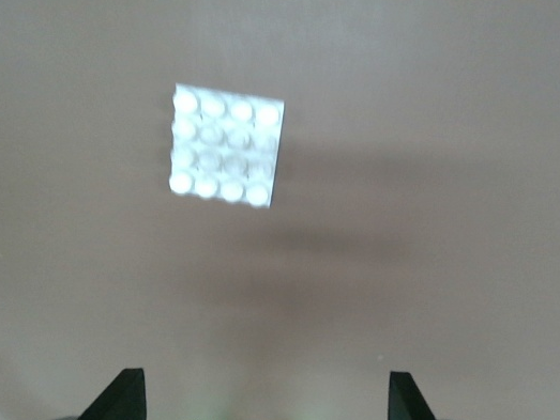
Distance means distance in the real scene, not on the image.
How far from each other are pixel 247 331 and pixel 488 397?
375mm

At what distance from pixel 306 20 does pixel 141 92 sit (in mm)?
209

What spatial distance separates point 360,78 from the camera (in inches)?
18.68

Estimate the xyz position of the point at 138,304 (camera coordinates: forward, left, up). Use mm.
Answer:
(594, 201, -135)

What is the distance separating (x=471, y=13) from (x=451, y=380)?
1.610ft

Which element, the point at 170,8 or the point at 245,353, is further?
the point at 245,353

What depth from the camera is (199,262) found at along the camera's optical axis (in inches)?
22.24

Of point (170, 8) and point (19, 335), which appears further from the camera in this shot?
point (19, 335)

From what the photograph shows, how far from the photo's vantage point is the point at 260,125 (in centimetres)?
49.5

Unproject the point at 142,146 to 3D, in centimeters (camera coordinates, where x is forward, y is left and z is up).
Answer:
(52.4, 16.9, 7.8)

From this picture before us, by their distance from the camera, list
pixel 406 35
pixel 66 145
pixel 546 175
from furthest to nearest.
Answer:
pixel 66 145
pixel 546 175
pixel 406 35

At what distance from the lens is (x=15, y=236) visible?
57.7 centimetres

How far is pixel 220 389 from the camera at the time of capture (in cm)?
63.1

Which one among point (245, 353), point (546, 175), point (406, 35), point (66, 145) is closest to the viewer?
point (406, 35)

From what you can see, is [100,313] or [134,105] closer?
[134,105]

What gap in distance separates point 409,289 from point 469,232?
10.8cm

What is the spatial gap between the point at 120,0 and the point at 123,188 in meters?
0.217

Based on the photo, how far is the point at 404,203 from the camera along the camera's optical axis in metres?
0.514

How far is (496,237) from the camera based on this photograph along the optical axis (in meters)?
0.516

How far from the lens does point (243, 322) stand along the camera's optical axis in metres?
0.588

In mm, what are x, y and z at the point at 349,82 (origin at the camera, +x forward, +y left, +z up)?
(477, -80, 145)

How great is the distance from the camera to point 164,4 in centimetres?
47.0

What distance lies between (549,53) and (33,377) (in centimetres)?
84.0
